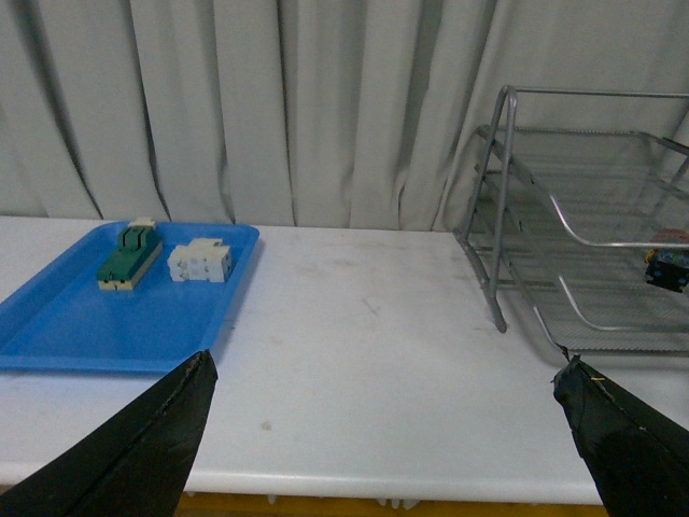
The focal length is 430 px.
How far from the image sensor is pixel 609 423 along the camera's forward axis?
83 mm

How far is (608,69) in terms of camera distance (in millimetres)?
595

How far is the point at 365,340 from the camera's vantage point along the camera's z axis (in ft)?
1.67

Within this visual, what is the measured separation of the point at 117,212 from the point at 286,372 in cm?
49.0

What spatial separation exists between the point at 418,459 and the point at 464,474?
0.132 ft

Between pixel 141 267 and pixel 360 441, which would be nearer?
pixel 360 441

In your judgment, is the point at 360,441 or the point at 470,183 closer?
the point at 360,441

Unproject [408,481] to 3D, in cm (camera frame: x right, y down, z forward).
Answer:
(5.4, 18.2, 35.9)

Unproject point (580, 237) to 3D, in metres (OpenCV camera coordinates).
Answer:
(0.214, -0.025, 0.385)

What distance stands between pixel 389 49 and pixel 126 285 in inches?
18.85

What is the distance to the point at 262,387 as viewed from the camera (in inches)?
17.40

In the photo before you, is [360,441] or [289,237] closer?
[360,441]

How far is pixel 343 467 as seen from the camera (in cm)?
36.7

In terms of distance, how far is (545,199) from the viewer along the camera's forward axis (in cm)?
42.3

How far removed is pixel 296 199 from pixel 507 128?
35.9cm

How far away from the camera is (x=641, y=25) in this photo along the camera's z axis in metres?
0.56

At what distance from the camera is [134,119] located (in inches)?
25.69

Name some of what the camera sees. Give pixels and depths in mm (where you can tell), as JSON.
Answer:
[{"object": "button", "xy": [668, 265]}, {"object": "blue tray", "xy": [65, 324], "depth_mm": 518}]
